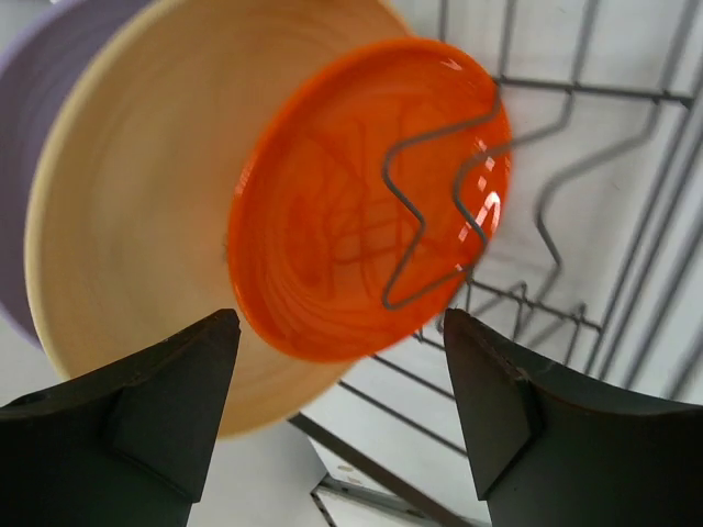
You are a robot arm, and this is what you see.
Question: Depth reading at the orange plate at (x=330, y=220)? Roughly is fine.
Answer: About 18 centimeters

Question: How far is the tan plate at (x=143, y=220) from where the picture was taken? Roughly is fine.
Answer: About 15 centimeters

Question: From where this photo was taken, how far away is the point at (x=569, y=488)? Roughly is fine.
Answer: About 6 centimeters

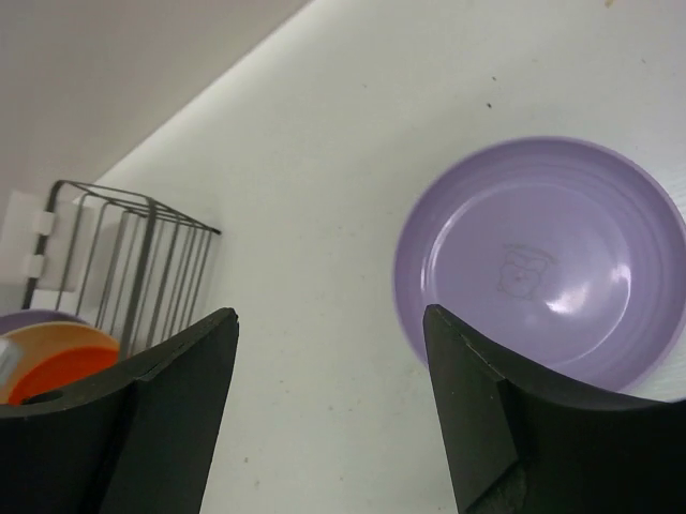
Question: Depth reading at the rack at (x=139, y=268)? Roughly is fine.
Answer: About 42 centimeters

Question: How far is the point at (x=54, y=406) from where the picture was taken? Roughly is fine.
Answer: About 7 centimeters

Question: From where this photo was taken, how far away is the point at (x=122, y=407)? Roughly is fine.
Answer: About 7 centimeters

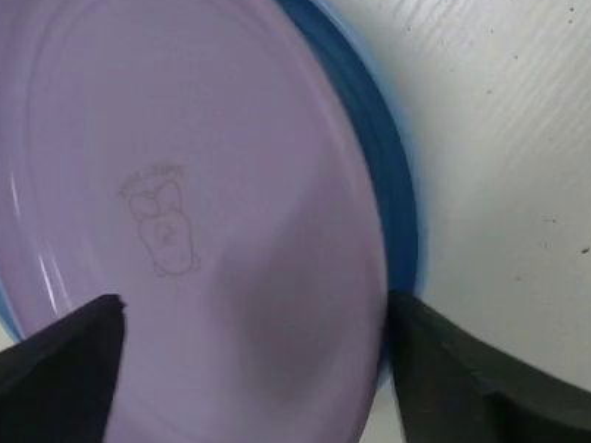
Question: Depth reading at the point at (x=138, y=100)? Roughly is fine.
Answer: About 19 centimeters

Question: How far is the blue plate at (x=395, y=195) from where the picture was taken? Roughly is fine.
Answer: About 17 centimeters

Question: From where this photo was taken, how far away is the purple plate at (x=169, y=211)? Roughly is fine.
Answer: About 20 centimeters

